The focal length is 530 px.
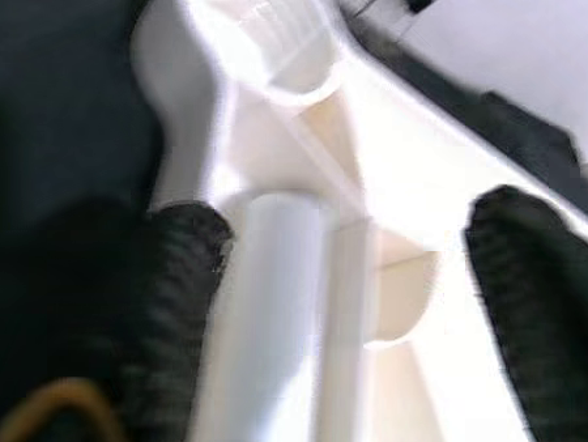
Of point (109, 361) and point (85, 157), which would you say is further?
point (85, 157)

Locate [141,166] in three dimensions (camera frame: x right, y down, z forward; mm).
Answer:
(-46, -17, 161)

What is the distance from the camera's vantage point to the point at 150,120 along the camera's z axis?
169mm

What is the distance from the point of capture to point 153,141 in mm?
167

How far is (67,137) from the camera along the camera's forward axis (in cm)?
14.8

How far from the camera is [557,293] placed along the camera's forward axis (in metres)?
0.07

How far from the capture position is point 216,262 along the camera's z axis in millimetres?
95

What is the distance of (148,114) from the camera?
16.9cm

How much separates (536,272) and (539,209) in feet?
0.05

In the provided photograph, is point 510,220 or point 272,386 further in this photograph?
point 272,386

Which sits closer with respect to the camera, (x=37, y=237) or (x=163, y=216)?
(x=163, y=216)

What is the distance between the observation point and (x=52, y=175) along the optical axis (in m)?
0.14

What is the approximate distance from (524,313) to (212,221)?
0.05 metres

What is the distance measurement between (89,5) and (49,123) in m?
0.04

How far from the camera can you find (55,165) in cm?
14.4

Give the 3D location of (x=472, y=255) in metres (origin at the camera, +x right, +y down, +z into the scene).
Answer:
(0.030, 0.006, 0.090)
